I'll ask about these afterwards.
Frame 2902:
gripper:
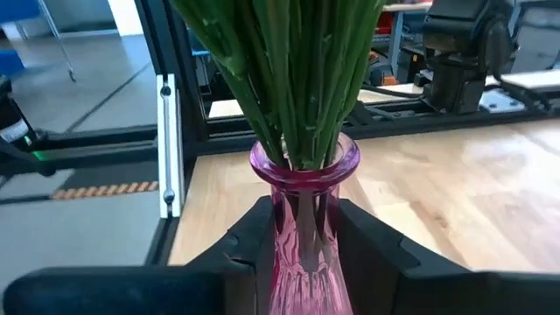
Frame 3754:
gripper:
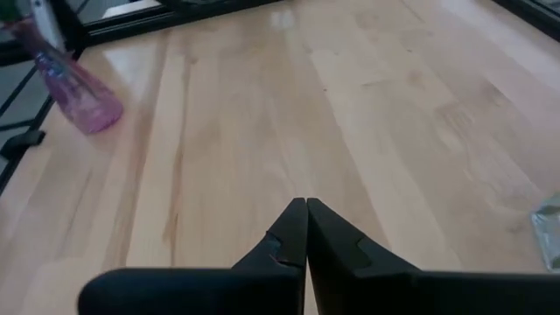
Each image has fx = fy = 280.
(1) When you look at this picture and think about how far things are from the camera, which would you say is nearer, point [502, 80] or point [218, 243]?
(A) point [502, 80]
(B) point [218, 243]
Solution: (B)
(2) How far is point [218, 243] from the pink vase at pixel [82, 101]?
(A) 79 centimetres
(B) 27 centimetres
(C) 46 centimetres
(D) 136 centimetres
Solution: (B)
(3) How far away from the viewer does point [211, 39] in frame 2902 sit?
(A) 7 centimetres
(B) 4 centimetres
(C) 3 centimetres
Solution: (A)
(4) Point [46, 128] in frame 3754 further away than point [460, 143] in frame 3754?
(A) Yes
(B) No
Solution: (A)
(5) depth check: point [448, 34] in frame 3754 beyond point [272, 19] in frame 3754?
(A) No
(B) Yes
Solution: (A)
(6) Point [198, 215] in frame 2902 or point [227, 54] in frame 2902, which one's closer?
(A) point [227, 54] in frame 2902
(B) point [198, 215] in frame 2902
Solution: (A)
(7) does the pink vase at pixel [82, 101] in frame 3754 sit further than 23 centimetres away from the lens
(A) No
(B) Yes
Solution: (B)
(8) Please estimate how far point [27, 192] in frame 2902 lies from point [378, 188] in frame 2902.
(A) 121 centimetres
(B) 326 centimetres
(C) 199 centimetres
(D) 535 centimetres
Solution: (C)
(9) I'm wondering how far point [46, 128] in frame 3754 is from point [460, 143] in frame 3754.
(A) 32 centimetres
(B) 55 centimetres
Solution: (B)
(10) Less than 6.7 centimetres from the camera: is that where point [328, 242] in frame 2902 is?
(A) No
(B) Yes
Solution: (A)
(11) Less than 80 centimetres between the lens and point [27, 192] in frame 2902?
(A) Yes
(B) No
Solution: (B)
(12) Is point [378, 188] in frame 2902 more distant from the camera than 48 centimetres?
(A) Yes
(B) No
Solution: (B)
